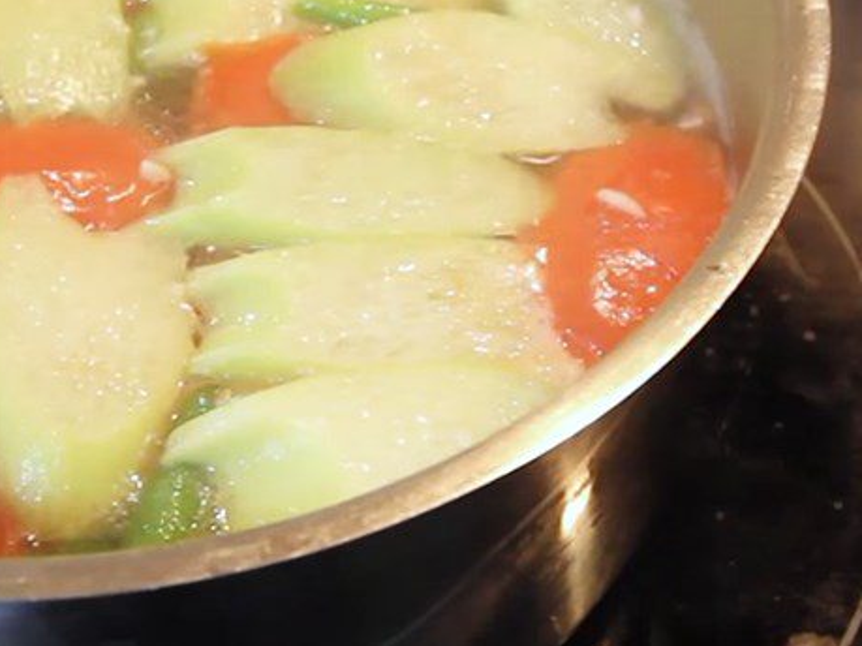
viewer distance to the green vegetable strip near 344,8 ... 0.486 metres
